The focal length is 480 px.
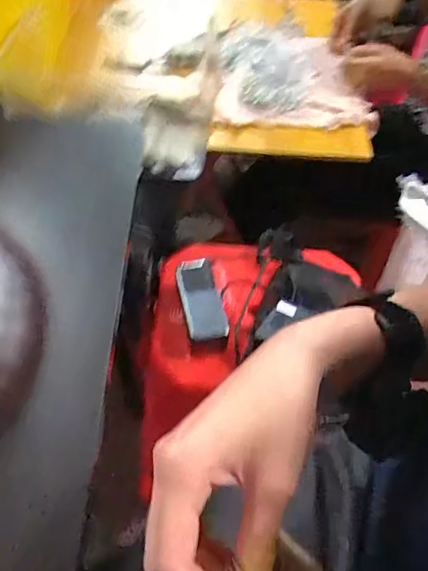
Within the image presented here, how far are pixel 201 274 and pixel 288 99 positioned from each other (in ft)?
1.412

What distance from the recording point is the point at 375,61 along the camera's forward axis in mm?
942

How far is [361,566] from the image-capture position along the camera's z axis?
1.102 feet

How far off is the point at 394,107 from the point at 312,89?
0.251 m

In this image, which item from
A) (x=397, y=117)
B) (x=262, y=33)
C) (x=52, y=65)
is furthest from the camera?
(x=397, y=117)

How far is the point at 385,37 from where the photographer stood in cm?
117.1

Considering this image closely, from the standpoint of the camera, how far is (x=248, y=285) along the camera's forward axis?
717mm

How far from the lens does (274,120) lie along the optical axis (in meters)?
0.881

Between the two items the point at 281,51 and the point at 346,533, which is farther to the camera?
the point at 281,51

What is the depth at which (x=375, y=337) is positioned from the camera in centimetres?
28.0

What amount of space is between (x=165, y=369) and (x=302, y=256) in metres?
0.281

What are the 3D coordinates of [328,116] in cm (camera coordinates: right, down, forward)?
(21.3, -31.6, 91.1)

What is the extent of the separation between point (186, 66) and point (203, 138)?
206 millimetres

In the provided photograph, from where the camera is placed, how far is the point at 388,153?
1276mm

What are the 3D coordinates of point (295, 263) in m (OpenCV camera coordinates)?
(0.126, -0.033, 0.744)

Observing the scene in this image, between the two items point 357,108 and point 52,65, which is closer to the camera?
point 52,65

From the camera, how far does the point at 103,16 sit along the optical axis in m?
1.337

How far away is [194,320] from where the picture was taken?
2.076 feet

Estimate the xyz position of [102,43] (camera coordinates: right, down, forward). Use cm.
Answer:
(-33.4, -72.1, 144.0)

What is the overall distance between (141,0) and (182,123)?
61.5 cm

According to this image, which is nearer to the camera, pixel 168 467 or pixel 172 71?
pixel 168 467

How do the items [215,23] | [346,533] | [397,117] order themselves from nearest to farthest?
[346,533], [397,117], [215,23]

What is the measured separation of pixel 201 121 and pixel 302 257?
0.333 meters
